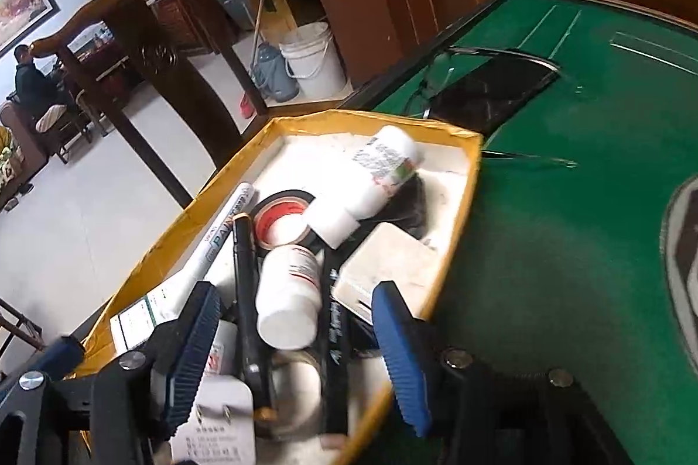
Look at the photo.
> Quick check: the white plastic bottle located at column 289, row 282 wider than 20 mm?
[A] No
[B] Yes
B
> depth of the white plastic bottle located at column 289, row 282
[A] 188 mm
[B] 323 mm
A
